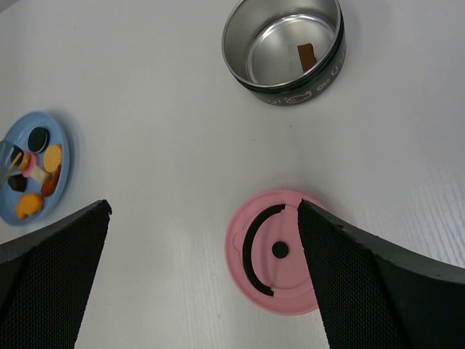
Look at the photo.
fingertip distance (the pink lid at (x=273, y=250)): 19.4 centimeters
the steel lunch box at (x=283, y=38) offset from the fingertips along pointing direction: 26.1 centimeters
the steel lunch box at (x=283, y=38) side relative to gripper (left/right): Right
